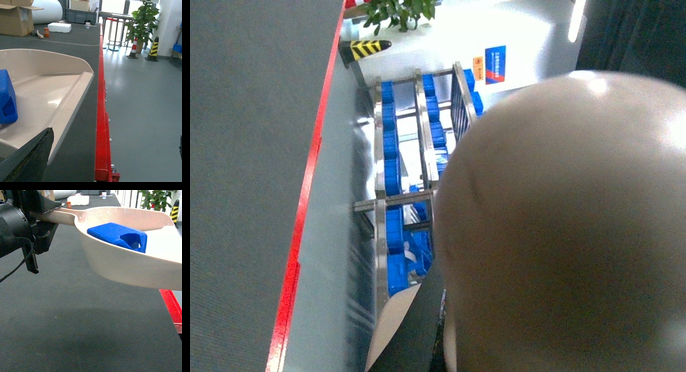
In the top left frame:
<question>how far is the hand from the tray at pixel [52, 87] at the finger tips
A. 109 millimetres
B. 223 millimetres</question>
<answer>B.</answer>
